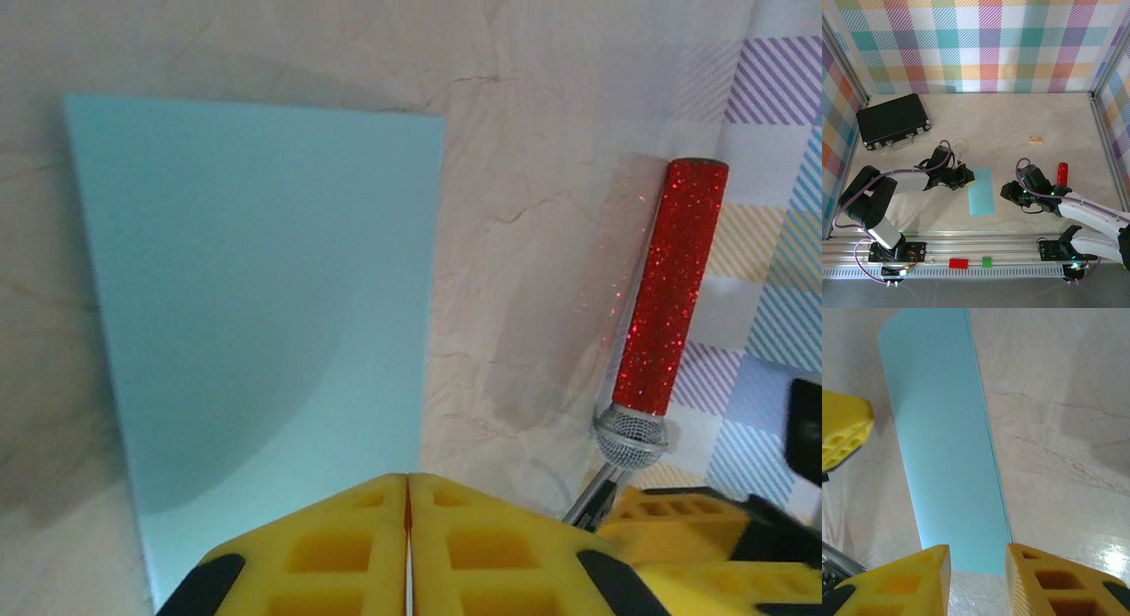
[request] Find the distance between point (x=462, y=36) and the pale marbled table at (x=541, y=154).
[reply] approx 71 mm
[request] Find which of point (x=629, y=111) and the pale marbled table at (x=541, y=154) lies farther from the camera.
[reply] Point (x=629, y=111), by depth.
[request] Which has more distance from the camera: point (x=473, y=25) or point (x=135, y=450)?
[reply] I think point (x=473, y=25).
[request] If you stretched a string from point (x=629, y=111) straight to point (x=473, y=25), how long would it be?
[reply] Best guess: 165 mm.
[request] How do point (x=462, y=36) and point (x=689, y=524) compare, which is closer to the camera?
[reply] It looks like point (x=462, y=36) is nearer.
